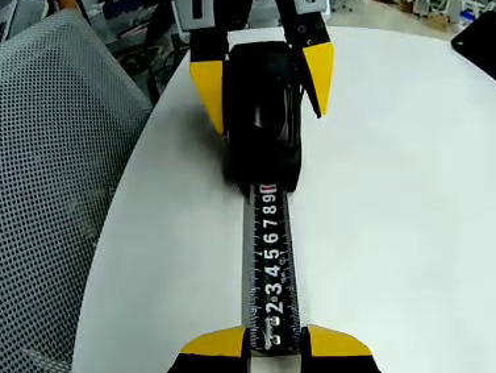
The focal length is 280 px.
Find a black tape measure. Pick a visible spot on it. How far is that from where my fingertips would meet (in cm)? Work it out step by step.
Where the fingertips would meet: at (284, 316), depth: about 12.5 cm
Black tape measure: at (275, 313), depth: about 11.9 cm
Ahead = object depth - fingertip depth = 11.9 - 12.5 = -0.6 cm
Right of the fingertips: about -0.5 cm
Down from the fingertips: about -0.5 cm
Straight-line distance = sqrt(ahead^2 + right^2 + down^2) = sqrt((-0.6)^2 + (-0.5)^2 + (-0.5)^2) = 0.9 cm
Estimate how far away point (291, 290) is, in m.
0.13
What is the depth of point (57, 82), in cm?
17.7
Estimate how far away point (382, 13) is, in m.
2.88
